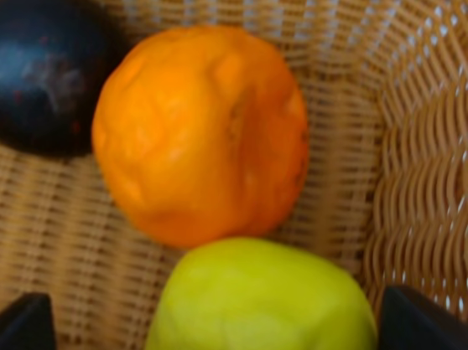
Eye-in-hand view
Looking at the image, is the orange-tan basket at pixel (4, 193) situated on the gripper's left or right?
left
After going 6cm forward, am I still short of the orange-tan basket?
yes
